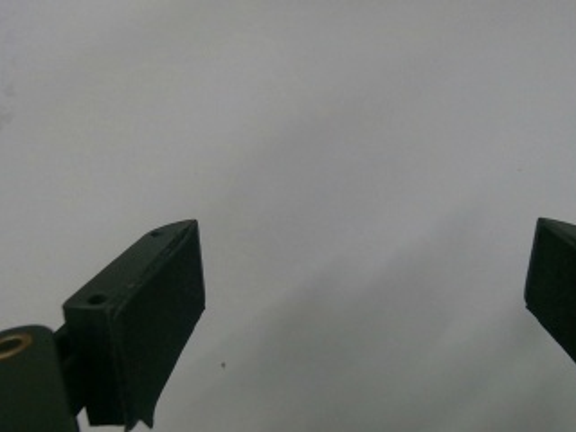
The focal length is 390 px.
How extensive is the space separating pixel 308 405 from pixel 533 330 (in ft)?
0.238

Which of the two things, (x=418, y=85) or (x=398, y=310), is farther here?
(x=418, y=85)

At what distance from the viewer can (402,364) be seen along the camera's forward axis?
117mm

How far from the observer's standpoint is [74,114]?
20.2cm

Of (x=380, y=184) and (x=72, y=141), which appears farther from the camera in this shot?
(x=72, y=141)

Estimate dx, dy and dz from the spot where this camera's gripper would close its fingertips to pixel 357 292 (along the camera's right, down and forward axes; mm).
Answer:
(4, 18, 18)

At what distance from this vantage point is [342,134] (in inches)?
6.27

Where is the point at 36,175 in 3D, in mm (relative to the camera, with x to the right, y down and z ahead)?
(-115, -19, 189)

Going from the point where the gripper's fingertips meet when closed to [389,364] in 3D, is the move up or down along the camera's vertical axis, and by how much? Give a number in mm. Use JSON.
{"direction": "down", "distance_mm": 38}

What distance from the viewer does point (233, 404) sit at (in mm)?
125

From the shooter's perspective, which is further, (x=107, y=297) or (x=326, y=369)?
(x=326, y=369)

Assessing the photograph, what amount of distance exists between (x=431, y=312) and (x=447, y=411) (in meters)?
0.029

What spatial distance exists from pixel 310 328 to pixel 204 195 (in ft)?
0.229

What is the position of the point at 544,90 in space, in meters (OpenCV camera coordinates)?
(0.102, -0.050, 0.146)

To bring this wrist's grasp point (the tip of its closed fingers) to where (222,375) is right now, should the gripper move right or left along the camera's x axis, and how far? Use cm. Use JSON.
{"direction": "left", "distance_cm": 4.1}

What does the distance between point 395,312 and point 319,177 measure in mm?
59

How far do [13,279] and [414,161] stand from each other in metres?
0.166

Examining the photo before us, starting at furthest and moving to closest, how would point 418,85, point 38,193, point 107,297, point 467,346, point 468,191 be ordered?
1. point 38,193
2. point 418,85
3. point 468,191
4. point 467,346
5. point 107,297

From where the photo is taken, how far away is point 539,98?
145 mm

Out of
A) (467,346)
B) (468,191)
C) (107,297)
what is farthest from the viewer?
(468,191)

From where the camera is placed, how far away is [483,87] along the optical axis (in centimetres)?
15.3

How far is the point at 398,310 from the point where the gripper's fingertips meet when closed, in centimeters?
3.1

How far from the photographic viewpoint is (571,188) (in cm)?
12.7

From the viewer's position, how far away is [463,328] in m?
0.117

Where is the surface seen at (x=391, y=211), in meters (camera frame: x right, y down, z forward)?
(0.038, -0.002, 0.140)

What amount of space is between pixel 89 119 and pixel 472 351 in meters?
0.195

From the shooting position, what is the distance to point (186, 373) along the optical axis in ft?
0.436
